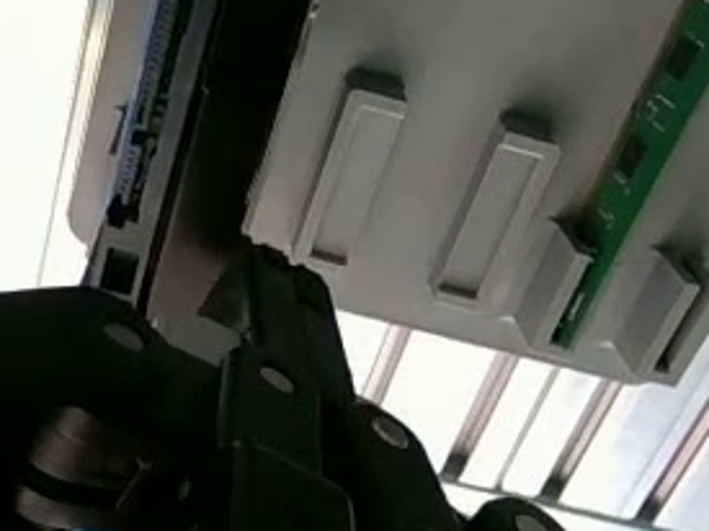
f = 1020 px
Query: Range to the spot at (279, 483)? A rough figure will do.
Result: 9 cm
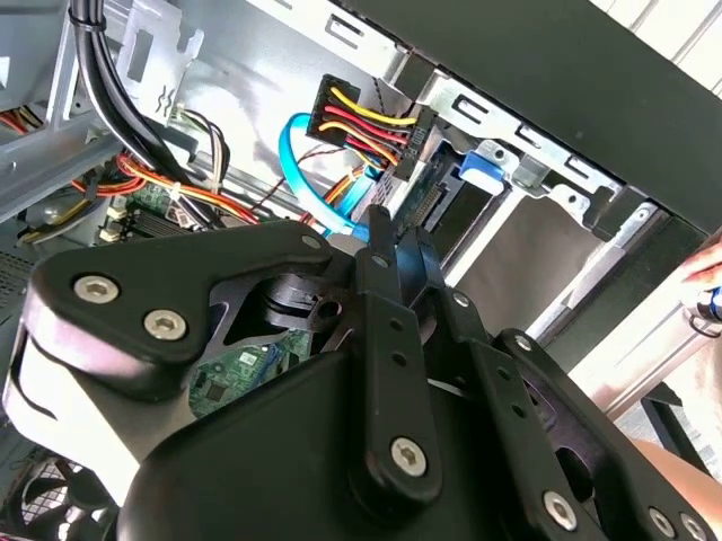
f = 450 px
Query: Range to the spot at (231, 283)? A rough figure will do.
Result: 9 cm
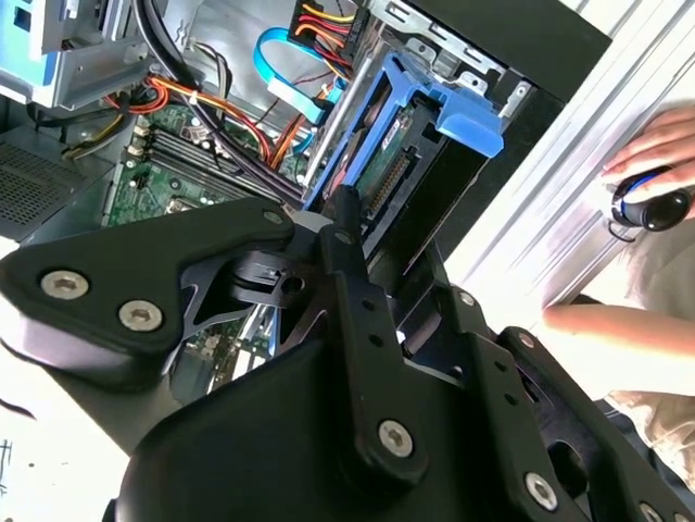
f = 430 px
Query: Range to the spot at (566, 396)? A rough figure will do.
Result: 10 cm
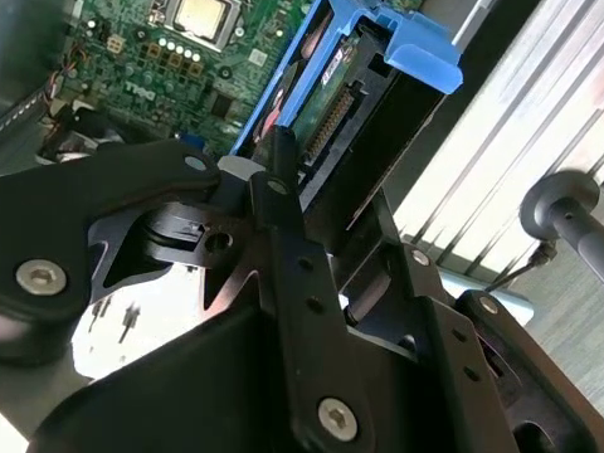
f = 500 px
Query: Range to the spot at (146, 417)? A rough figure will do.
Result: 6 cm
